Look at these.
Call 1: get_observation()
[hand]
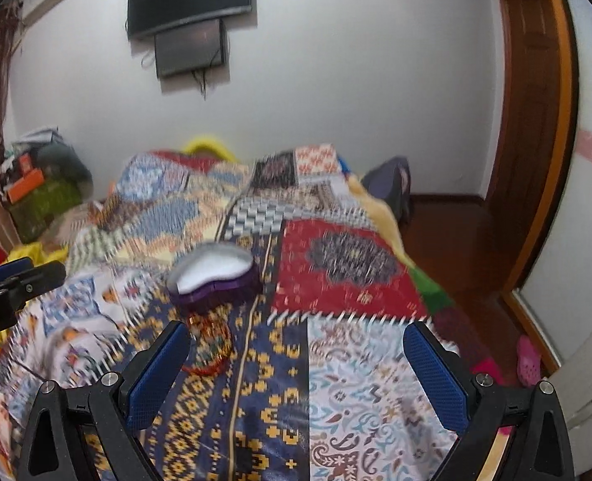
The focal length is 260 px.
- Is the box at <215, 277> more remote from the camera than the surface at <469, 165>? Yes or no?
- no
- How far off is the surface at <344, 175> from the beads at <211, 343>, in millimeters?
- roughly 622 mm
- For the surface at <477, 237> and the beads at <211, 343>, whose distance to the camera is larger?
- the surface at <477, 237>
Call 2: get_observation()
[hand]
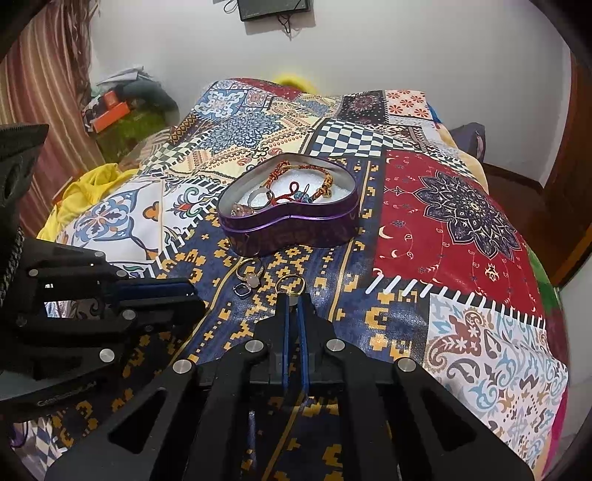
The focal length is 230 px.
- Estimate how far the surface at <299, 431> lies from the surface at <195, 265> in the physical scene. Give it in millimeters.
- roughly 128 mm
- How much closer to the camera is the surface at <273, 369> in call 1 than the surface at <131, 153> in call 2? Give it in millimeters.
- 799 mm
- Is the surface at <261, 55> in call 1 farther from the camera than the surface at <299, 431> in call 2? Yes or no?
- yes
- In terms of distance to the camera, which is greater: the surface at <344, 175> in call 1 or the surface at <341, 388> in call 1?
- the surface at <344, 175> in call 1
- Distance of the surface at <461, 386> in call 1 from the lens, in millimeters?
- roughly 61 mm
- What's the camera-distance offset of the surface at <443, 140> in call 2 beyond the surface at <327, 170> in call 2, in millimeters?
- roughly 225 mm
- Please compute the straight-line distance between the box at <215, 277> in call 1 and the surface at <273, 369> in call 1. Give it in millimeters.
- roughly 124 mm
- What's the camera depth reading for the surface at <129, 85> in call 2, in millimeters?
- roughly 1010 mm
